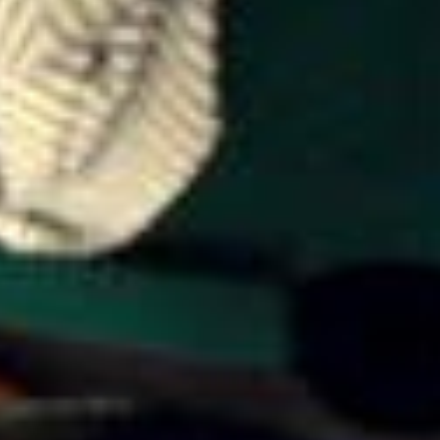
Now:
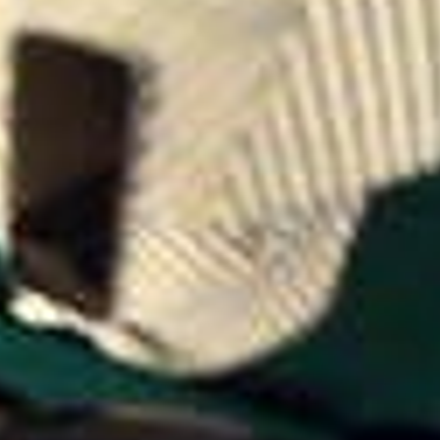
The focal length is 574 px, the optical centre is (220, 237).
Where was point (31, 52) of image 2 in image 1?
out of view
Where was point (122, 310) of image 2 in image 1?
[5, 195]
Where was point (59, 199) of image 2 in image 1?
out of view
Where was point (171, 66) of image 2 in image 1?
out of view
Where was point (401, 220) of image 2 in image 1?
[266, 5]
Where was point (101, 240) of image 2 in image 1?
out of view
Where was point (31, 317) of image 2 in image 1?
out of view
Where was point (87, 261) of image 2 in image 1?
out of view
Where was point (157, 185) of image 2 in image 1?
out of view
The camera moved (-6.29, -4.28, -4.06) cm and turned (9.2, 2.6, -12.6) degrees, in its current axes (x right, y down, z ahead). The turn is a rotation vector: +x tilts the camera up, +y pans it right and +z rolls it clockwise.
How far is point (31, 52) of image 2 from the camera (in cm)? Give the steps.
Same point in image 1: out of view, so can't triangulate
Estimated depth ~ 25.2 cm
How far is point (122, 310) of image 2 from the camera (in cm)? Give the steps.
Same point in image 1: (5, 195)
Lens distortion: too large to triangulate
Estimated depth ~ 31.6 cm
